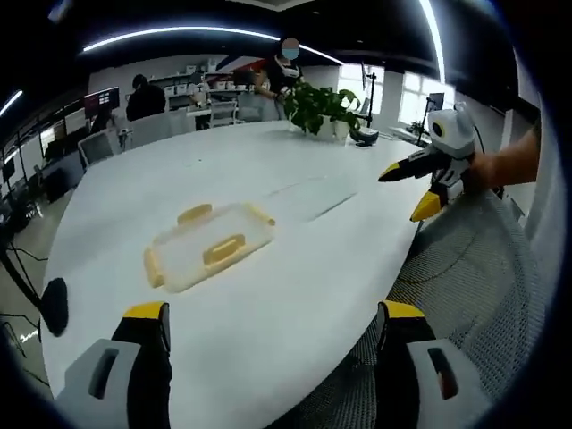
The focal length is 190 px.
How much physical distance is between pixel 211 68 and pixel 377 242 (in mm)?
5362

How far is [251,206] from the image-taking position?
1.115 ft

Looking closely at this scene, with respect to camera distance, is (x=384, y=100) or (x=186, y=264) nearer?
(x=186, y=264)

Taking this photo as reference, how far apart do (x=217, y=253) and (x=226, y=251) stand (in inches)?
0.49

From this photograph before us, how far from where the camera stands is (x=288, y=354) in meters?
0.144

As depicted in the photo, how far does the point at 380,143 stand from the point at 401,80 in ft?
14.727

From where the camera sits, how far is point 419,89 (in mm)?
2972

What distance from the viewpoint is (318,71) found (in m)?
4.583

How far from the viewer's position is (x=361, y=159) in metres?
0.649

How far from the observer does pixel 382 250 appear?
0.865 feet

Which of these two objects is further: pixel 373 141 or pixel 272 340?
pixel 373 141

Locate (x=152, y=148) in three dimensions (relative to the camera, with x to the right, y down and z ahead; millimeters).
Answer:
(-651, -341, 743)

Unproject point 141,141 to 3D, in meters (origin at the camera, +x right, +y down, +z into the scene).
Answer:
(-1.197, -0.641, 1.189)

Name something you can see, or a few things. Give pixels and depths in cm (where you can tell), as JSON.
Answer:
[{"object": "mesh chair", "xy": [474, 277]}, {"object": "white table", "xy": [268, 179], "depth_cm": 44.4}, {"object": "potted plant", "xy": [322, 107], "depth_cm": 72.3}, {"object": "clear plastic food container", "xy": [210, 246]}]

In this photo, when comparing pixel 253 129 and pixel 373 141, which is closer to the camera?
pixel 373 141

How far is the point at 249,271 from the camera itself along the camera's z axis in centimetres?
22.6

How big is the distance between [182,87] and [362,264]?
179.81 inches

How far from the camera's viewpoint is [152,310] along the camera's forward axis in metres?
0.076
